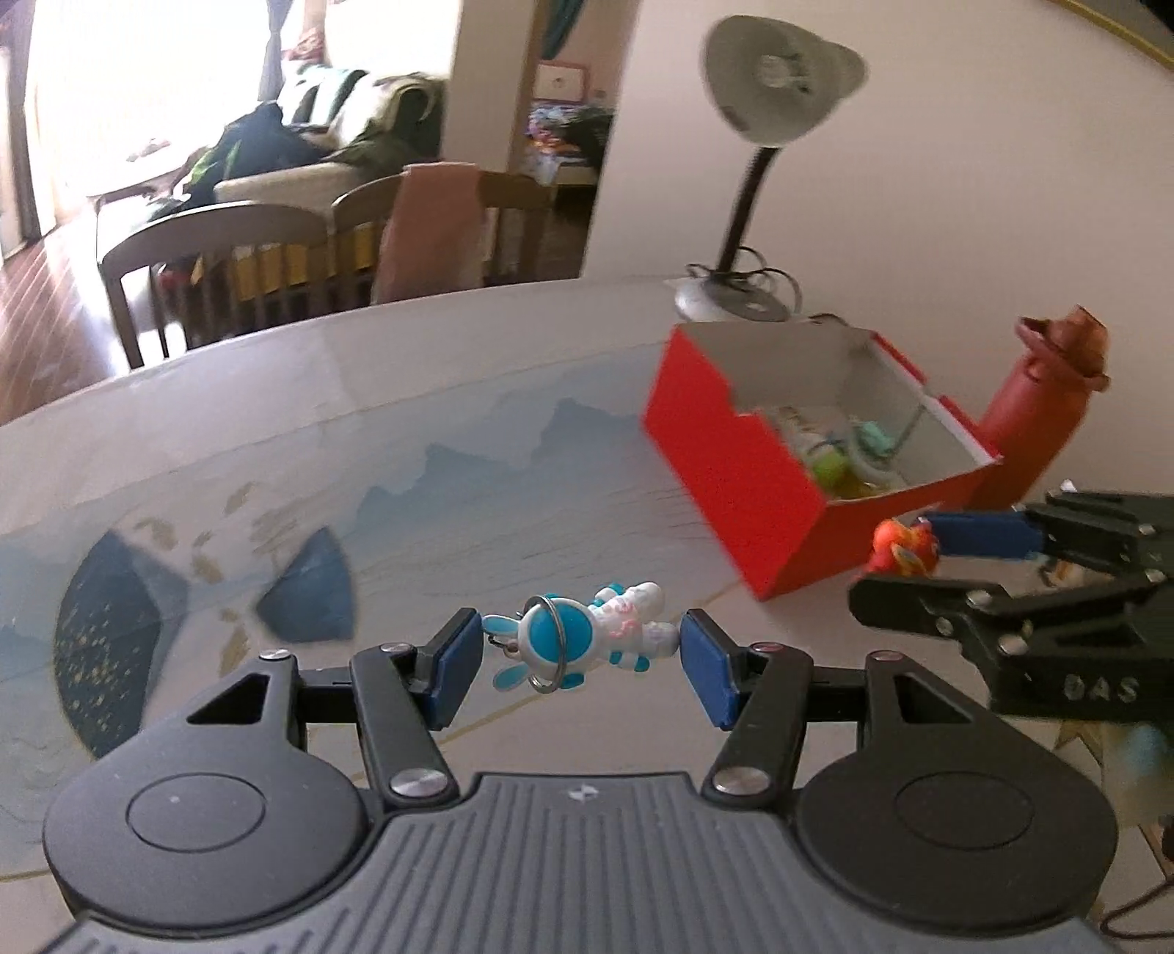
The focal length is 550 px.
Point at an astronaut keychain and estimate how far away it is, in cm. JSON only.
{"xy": [560, 637], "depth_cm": 14.0}
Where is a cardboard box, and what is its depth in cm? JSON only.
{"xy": [772, 518], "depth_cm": 34.8}
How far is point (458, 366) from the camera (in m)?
0.507
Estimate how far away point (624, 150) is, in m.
1.005
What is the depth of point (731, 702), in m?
0.100
